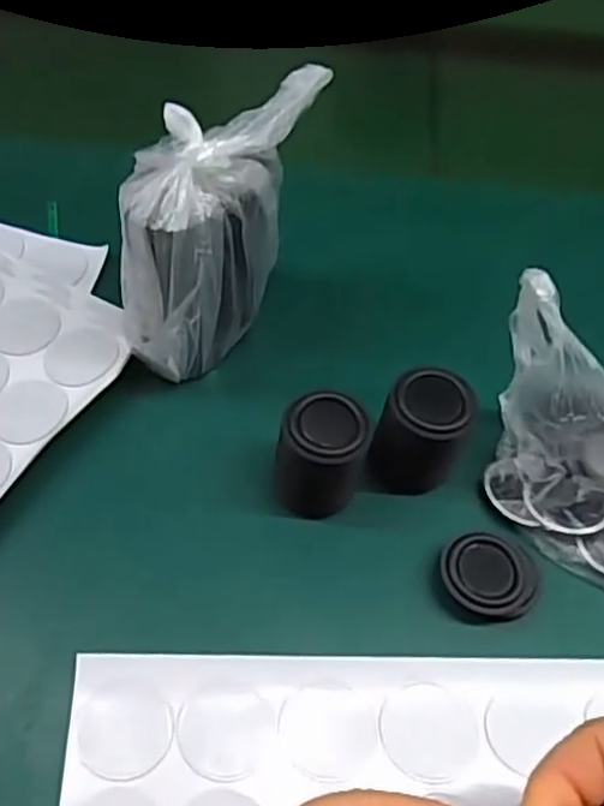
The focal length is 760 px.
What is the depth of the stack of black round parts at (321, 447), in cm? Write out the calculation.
Opposite edges: (321, 390), (321, 519)
Actual size ≈ 6.0 cm
Apparent size = 519 - 390 = 129 px
Depth = focal length × actual size / apparent size = 760 × 6.0 / 129 = 35.3 cm
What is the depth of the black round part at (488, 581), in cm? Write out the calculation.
Opposite edges: (438, 576), (539, 576)
Actual size ≈ 4.5 cm
Apparent size = 539 - 438 = 101 px
Depth = focal length × actual size / apparent size = 760 × 4.5 / 101 = 33.9 cm
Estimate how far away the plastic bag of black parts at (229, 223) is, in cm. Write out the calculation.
Opposite edges: (296, 68), (201, 376)
Actual size ≈ 15.6 cm
Apparent size = √((296 - 201)² + (376 - 68)²) = 322 px
Depth = focal length × actual size / apparent size = 760 × 15.6 / 322 = 36.8 cm
